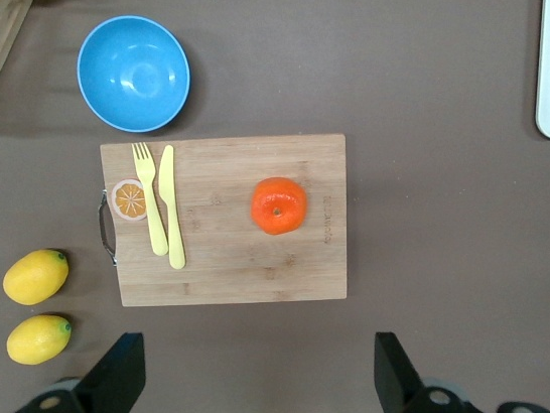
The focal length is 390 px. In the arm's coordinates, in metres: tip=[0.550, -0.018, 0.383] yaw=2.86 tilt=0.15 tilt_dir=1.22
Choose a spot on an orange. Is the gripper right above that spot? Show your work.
Orange: pixel (278, 201)
Going straight down, the gripper lands at: (279, 179)
Error right in the picture ≈ -0.001 m
Error up in the picture ≈ -0.022 m
Picture right, in the arm's axes = (cos(yaw), sin(yaw)) = (cos(2.86), sin(2.86)) = (-0.961, 0.278)
Picture up, in the arm's axes = (-sin(yaw), cos(yaw)) = (-0.278, -0.961)
Move = error right × picture right + error up × picture up = -0.001 × (-0.961, 0.278) + (-0.022) × (-0.278, -0.961) = (0.007, 0.021) m
Goal = tip + move = (0.550, -0.018) + (0.007, 0.021) = (0.557, 0.003) m
Length of the move = √(0.007² + 0.021²) = 0.022 m
Lined up (within 0.02 m)? 0.022 ≥ 0.02, so no
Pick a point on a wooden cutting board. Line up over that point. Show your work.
Wooden cutting board: pixel (238, 264)
Going straight down, the gripper lands at: (279, 179)
Error right in the picture ≈ -0.063 m
Error up in the picture ≈ -0.128 m
Picture right, in the arm's axes = (cos(yaw), sin(yaw)) = (cos(2.86), sin(2.86)) = (-0.961, 0.278)
Picture up, in the arm's axes = (-sin(yaw), cos(yaw)) = (-0.278, -0.961)
Move = error right × picture right + error up × picture up = -0.063 × (-0.961, 0.278) + (-0.128) × (-0.278, -0.961) = (0.096, 0.105) m
Goal = tip + move = (0.550, -0.018) + (0.096, 0.105) = (0.646, 0.087) m
Length of the move = √(0.096² + 0.105²) = 0.142 m
Already lined up (within 0.02 m)? 0.142 ≥ 0.02, so no
